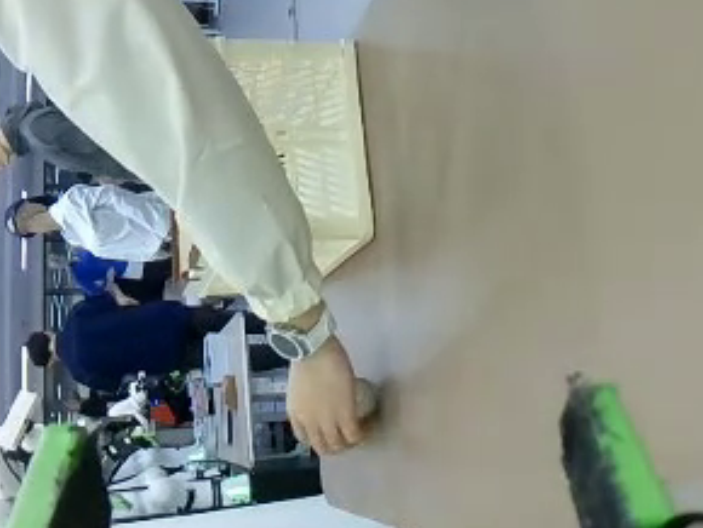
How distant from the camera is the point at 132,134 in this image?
686 mm

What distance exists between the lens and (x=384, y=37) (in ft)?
3.14

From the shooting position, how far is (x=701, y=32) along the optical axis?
434mm

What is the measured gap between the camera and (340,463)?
1.22 meters

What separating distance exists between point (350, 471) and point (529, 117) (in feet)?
2.23

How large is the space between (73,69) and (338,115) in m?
0.42

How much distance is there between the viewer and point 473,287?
75.1cm

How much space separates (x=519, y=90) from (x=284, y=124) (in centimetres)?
42.1

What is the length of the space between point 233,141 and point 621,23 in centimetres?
32.8

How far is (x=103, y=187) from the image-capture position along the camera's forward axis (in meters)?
3.21

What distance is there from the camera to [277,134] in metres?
1.01

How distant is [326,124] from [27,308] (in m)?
6.12

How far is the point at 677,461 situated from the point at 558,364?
15.1 cm

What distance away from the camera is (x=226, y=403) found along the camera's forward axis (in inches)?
143.64

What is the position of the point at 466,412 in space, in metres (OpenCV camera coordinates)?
(0.103, 0.134, 0.773)

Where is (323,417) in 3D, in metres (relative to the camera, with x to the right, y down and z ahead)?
(-0.031, 0.174, 0.978)

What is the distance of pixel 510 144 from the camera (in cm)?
67.0

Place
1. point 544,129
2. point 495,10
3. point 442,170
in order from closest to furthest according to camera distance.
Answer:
point 544,129 → point 495,10 → point 442,170

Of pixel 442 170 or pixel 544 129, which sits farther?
pixel 442 170

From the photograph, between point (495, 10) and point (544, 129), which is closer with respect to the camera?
point (544, 129)

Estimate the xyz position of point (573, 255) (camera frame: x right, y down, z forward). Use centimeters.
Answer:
(15.1, -0.4, 58.5)

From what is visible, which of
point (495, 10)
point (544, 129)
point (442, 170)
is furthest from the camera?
point (442, 170)
